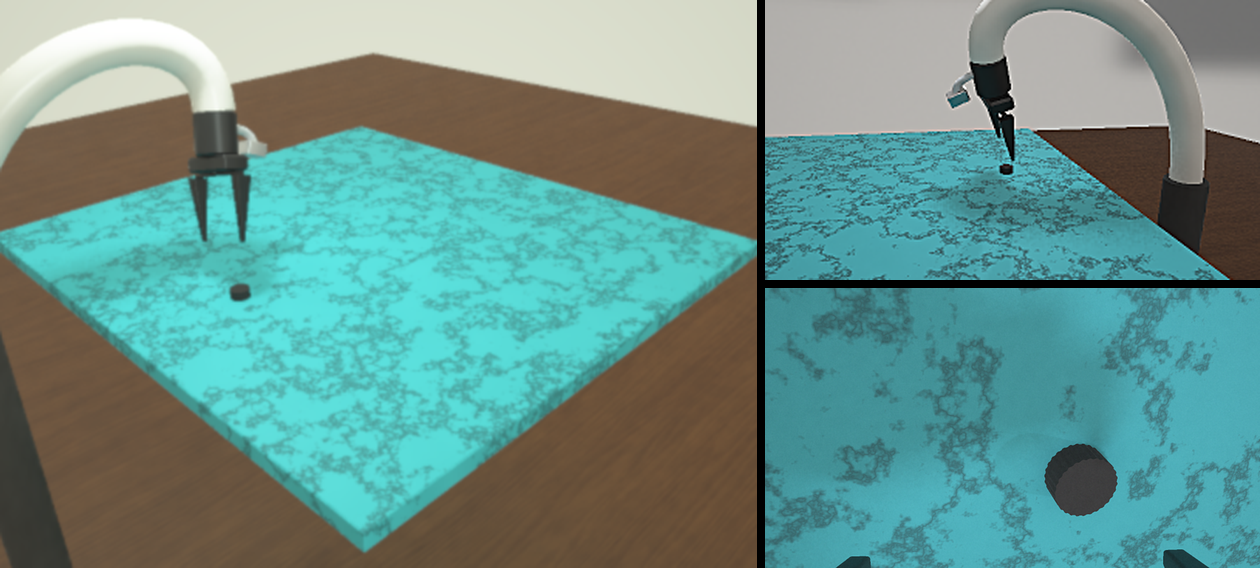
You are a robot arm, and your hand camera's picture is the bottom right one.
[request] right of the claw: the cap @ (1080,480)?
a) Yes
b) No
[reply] a
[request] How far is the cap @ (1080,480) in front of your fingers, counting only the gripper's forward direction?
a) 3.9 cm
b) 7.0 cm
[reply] b
